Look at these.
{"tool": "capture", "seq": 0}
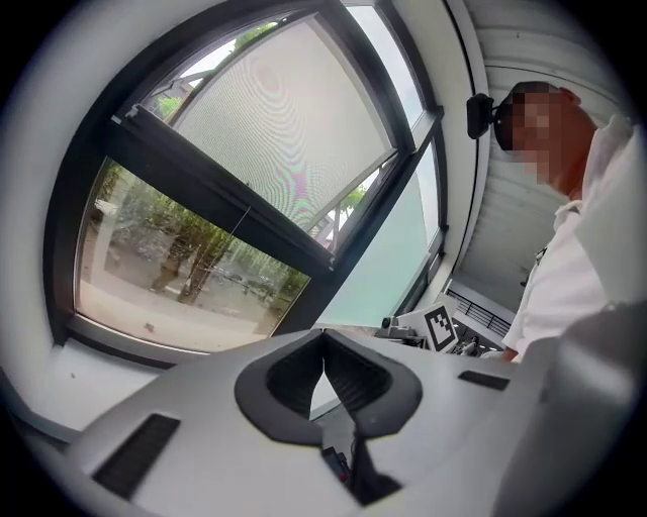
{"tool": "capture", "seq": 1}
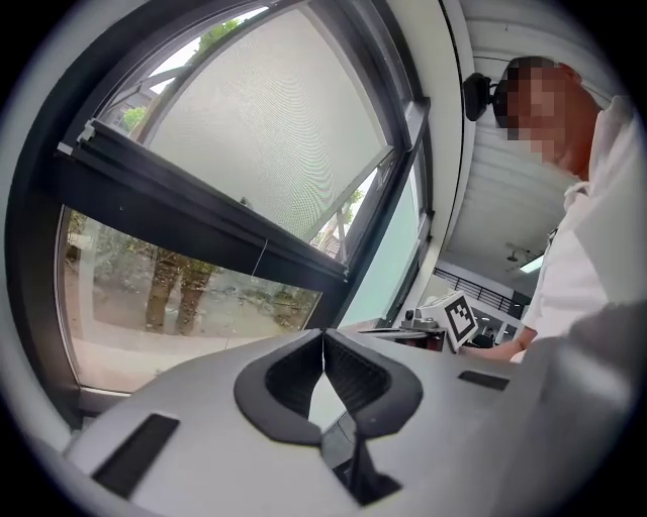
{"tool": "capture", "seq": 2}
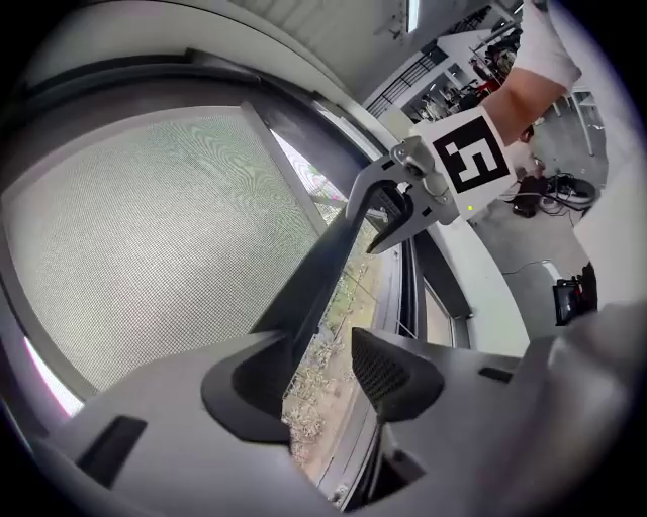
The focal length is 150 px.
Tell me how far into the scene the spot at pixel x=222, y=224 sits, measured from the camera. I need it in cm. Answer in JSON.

{"value_cm": 33.8}

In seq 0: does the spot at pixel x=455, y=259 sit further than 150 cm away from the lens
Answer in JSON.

{"value": true}

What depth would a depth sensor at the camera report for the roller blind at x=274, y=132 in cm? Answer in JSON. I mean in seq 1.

{"value_cm": 44.2}

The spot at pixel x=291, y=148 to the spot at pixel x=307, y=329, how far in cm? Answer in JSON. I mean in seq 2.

{"value_cm": 61.8}

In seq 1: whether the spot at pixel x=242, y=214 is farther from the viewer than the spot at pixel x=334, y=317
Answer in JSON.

{"value": false}

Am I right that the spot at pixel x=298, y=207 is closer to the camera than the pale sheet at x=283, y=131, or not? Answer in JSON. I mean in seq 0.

{"value": false}

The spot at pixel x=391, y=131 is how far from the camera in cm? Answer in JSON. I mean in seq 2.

{"value_cm": 206.2}

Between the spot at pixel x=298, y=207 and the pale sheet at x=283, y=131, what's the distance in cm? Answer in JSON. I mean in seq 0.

{"value_cm": 37.2}

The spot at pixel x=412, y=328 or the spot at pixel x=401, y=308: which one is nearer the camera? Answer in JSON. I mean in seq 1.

{"value": "spot at pixel x=412, y=328"}

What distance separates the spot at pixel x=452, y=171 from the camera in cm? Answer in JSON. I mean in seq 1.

{"value_cm": 122.0}

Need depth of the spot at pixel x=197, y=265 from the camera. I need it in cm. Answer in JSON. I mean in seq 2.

{"value_cm": 27.7}

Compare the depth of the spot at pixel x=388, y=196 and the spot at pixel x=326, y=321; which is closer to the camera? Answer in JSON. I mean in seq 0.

{"value": "spot at pixel x=388, y=196"}

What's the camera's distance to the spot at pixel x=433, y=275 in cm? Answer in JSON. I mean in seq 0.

{"value_cm": 257.0}

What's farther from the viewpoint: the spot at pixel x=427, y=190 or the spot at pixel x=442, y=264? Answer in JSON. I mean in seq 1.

{"value": "spot at pixel x=442, y=264"}

